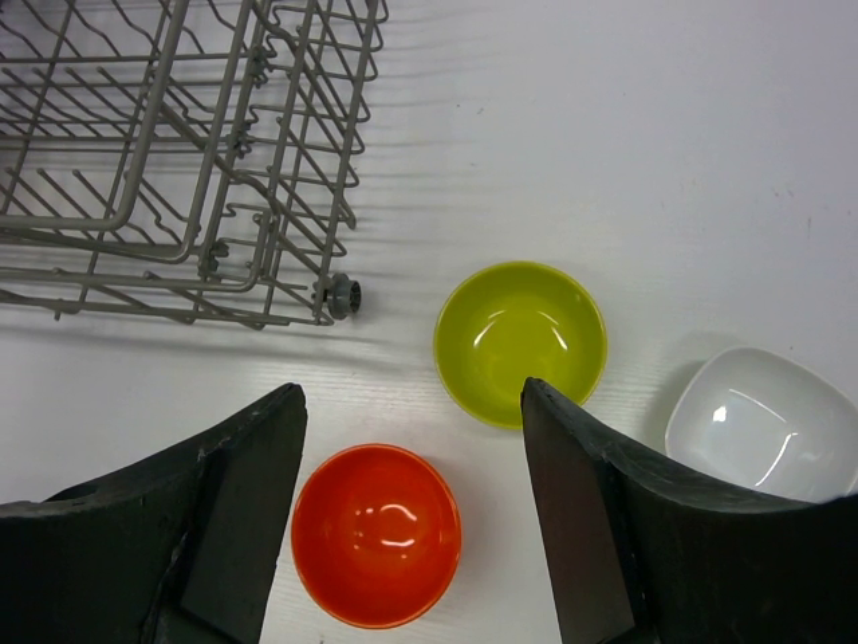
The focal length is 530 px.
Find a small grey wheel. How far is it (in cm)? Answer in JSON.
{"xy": [343, 291], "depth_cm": 39.0}
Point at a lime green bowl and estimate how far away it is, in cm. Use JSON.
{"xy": [519, 321], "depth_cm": 39.1}
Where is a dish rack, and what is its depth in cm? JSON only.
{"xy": [158, 164], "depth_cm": 48.1}
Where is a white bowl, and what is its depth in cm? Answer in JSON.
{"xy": [758, 423], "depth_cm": 34.9}
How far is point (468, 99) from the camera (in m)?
0.453
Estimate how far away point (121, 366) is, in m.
0.455
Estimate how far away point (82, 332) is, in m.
0.469
